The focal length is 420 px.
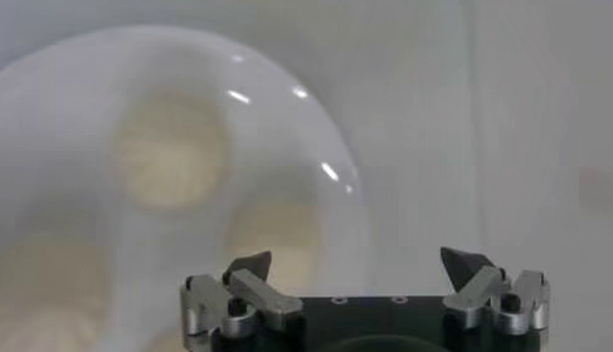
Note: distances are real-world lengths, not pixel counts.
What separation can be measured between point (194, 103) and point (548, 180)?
394 millimetres

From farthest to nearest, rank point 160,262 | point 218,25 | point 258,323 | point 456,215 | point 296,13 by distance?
point 456,215 > point 296,13 > point 218,25 > point 160,262 > point 258,323

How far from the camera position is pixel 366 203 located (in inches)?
15.61

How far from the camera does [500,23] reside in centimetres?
50.7

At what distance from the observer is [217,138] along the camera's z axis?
331 mm

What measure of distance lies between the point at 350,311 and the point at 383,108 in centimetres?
31.4

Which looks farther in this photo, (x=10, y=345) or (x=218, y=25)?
(x=218, y=25)

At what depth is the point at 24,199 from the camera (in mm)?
265

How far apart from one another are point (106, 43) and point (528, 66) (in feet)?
1.47

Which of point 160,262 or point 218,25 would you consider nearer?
point 160,262

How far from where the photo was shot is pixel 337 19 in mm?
415

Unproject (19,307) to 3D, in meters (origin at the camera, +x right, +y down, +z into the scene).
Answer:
(-0.167, 0.077, 0.261)

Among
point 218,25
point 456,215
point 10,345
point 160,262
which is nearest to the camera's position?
point 10,345

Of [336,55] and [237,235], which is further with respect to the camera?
[336,55]

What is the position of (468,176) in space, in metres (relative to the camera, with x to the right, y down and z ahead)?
(0.203, 0.001, 0.505)

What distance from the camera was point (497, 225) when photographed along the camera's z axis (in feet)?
1.68

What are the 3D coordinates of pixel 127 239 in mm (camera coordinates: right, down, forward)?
(-120, 43, 295)

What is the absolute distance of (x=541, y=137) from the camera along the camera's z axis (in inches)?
18.31

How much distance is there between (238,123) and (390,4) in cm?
24.1

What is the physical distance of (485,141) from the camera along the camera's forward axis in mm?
523

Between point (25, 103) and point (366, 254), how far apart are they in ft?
0.94

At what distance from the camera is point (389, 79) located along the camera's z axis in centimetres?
44.6

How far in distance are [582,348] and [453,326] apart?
40.3 cm
